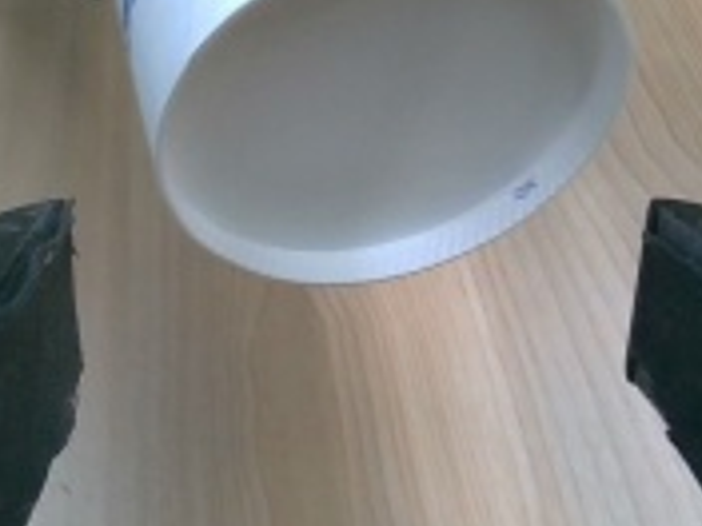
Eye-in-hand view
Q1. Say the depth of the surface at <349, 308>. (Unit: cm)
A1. 24.5cm

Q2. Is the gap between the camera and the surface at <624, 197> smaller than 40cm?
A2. yes

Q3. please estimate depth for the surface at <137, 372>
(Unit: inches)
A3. 9.4in

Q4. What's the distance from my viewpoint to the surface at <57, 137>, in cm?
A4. 29.4cm

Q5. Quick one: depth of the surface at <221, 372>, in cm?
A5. 23.7cm

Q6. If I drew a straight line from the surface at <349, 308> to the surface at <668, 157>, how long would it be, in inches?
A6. 4.2in

